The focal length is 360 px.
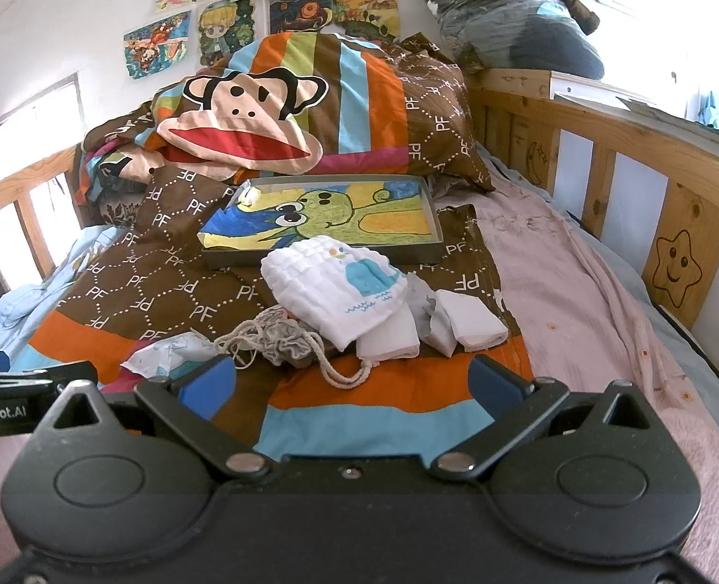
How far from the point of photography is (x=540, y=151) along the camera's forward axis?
2.431 feet

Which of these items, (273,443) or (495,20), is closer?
(273,443)

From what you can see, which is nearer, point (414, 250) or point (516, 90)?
point (414, 250)

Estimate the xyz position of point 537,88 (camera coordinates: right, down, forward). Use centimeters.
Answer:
(46.4, -52.3, 73.5)

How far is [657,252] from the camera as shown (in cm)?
37.5

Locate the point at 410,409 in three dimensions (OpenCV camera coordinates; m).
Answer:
(0.037, 0.085, 0.246)

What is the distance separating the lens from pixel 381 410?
24.6cm

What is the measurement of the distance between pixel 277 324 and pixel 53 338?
28.8 centimetres

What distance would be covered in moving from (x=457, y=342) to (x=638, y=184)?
41.6 centimetres

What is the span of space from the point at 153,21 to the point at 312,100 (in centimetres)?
143.2

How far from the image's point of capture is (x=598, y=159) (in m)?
0.508

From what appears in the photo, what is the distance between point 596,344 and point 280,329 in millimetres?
287

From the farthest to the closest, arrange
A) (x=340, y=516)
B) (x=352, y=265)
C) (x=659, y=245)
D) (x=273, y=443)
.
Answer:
(x=659, y=245) → (x=352, y=265) → (x=273, y=443) → (x=340, y=516)

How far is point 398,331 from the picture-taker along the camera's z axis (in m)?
0.288

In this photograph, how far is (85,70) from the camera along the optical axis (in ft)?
4.182

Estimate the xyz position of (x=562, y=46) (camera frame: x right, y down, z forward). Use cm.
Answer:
(62.6, -74.4, 76.7)

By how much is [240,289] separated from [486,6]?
1217mm

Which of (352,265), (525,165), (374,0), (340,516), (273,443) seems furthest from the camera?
(374,0)

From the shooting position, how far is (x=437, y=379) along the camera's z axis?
267 mm

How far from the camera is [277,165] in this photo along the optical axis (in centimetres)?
67.3

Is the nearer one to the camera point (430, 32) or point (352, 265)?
point (352, 265)

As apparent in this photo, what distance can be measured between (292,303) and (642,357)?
317mm

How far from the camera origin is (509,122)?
2.920 ft
